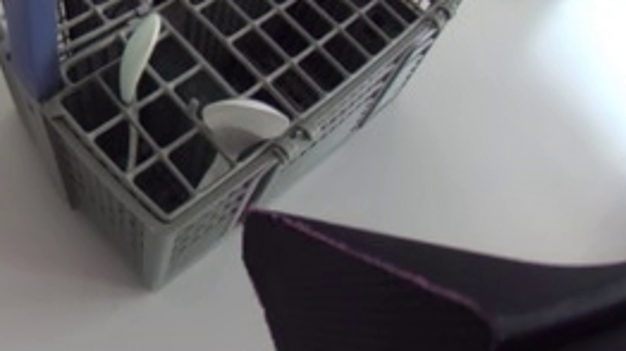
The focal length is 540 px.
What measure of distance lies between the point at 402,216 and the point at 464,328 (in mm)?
275

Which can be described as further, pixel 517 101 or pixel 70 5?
pixel 517 101

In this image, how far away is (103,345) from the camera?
0.25 meters

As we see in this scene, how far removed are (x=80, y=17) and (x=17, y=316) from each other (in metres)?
0.16

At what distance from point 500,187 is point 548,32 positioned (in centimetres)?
17.7

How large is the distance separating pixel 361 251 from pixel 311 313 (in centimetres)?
1.8

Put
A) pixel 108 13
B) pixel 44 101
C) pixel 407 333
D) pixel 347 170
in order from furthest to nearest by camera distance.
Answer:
pixel 347 170, pixel 108 13, pixel 44 101, pixel 407 333

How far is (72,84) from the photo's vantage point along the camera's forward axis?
17.0 cm

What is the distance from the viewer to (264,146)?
0.598 ft

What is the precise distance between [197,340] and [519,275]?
228mm

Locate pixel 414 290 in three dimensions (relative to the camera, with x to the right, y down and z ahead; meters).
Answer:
(0.013, 0.014, 0.065)

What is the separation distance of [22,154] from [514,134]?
33.4 cm

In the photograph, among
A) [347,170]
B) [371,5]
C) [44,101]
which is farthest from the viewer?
[347,170]

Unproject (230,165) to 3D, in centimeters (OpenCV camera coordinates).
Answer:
(-2.7, -0.3, 17.9)

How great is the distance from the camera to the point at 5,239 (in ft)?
0.83

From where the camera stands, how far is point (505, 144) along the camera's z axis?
1.239 feet

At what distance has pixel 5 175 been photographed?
26.6 centimetres

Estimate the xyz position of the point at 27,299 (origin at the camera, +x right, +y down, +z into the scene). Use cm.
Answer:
(-14.0, 6.9, 24.5)

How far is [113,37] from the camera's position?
18.2cm

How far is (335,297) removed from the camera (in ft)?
0.27

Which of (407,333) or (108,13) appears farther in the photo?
(108,13)

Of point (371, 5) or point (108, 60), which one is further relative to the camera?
point (371, 5)

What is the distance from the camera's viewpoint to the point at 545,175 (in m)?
0.38
